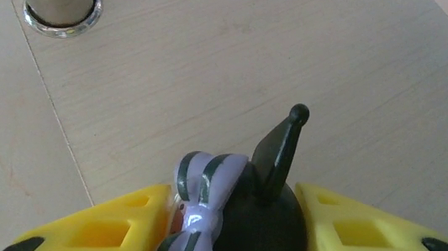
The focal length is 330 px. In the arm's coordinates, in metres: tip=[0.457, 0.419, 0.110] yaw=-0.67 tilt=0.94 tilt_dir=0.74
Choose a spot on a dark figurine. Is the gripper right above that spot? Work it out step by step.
Dark figurine: pixel (242, 234)
Going straight down, the gripper lands at: (231, 201)
Offset right in the picture ≈ -0.004 m
Offset up in the picture ≈ -0.010 m
Picture right, in the arm's axes = (cos(yaw), sin(yaw)) = (cos(-0.67), sin(-0.67)) = (0.784, -0.621)
Picture up, in the arm's axes = (-sin(yaw), cos(yaw)) = (0.621, 0.784)
Move = offset right * picture right + offset up * picture up = -0.004 * (0.784, -0.621) + (-0.010) * (0.621, 0.784) = (-0.009, -0.005) m
Goal = tip + move = (0.457, 0.419) + (-0.009, -0.005) = (0.448, 0.414) m
Distance to move = sqrt((-0.009)^2 + (-0.005)^2) = 0.010 m
Lined up (within 0.02 m)? 0.010 < 0.02, so yes
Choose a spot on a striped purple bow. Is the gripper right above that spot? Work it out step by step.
Striped purple bow: pixel (207, 177)
Going straight down, the gripper lands at: (231, 201)
Offset right in the picture ≈ -0.012 m
Offset up in the picture ≈ 0.001 m
Picture right, in the arm's axes = (cos(yaw), sin(yaw)) = (cos(-0.67), sin(-0.67)) = (0.784, -0.621)
Picture up, in the arm's axes = (-sin(yaw), cos(yaw)) = (0.621, 0.784)
Move = offset right * picture right + offset up * picture up = -0.012 * (0.784, -0.621) + 0.001 * (0.621, 0.784) = (-0.009, 0.008) m
Goal = tip + move = (0.457, 0.419) + (-0.009, 0.008) = (0.448, 0.427) m
Distance to move = sqrt((-0.009)^2 + 0.008^2) = 0.012 m
Lined up (within 0.02 m)? 0.012 < 0.02, so yes
